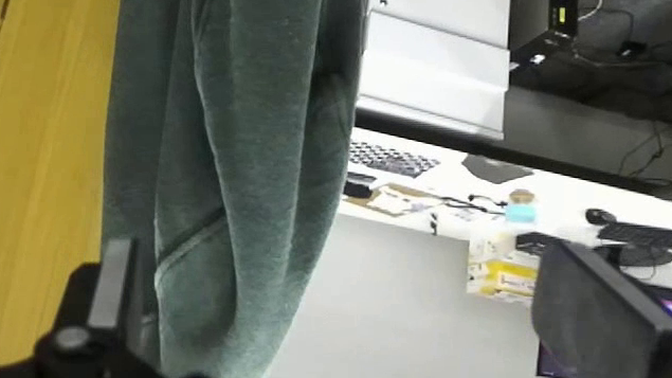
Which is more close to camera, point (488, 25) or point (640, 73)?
point (488, 25)

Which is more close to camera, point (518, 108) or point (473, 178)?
point (473, 178)

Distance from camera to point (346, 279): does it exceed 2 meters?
yes

